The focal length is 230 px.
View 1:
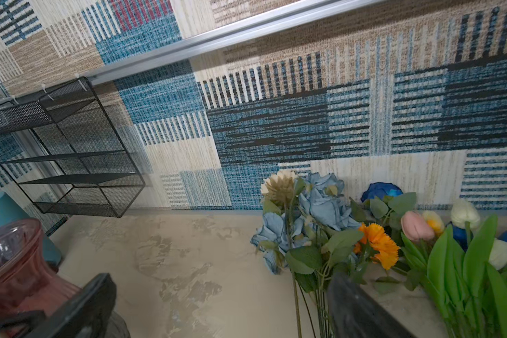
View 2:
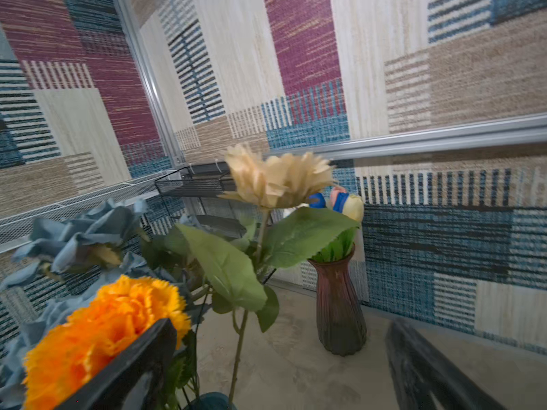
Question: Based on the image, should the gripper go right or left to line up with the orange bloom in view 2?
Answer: Left.

